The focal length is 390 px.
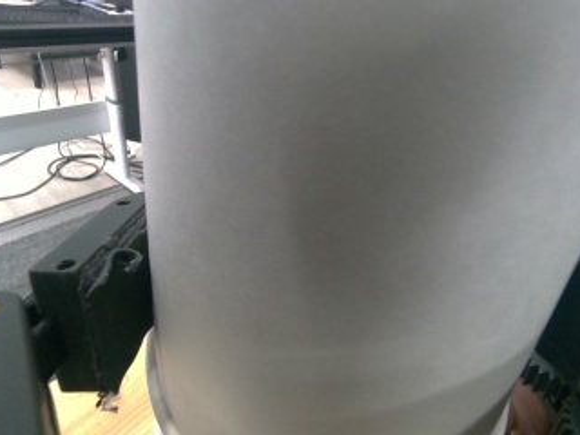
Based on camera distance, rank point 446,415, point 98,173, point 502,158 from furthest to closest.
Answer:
point 98,173
point 446,415
point 502,158

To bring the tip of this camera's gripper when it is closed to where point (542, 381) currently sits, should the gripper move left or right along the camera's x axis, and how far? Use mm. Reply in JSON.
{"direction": "right", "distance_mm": 69}

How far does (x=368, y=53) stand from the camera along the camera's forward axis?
39mm

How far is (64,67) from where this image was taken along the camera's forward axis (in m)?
2.91

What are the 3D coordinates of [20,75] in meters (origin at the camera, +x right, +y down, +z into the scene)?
(-1.982, -1.049, 2.929)

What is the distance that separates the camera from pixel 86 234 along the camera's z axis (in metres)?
0.08

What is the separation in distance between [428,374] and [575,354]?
0.127 ft

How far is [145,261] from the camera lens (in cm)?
8.0

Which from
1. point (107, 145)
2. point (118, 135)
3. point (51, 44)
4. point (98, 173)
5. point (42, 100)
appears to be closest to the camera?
point (51, 44)

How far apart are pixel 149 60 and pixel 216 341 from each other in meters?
0.04

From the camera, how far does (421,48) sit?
0.04 meters

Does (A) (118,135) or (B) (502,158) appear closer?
(B) (502,158)

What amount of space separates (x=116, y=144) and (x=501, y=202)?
1949mm

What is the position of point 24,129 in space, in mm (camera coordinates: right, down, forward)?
(-1021, -339, 1531)

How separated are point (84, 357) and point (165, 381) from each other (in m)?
0.02

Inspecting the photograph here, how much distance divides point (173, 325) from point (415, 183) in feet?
0.16

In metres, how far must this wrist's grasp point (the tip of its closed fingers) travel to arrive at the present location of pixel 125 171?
1.95

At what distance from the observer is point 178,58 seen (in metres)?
0.05

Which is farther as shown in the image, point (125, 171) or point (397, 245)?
point (125, 171)

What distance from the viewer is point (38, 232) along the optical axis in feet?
5.05

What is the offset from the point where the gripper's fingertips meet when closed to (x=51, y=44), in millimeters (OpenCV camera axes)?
(-556, -400, 789)

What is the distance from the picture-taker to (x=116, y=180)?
1913mm

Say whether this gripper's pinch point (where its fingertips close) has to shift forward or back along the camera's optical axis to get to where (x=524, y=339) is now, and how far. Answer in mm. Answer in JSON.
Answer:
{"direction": "back", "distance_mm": 49}

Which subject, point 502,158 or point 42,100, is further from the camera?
point 42,100

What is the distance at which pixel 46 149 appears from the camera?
208.2 cm

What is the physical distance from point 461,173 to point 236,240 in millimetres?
29

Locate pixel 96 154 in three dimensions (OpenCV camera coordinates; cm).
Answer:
(-101.9, -33.1, 209.8)
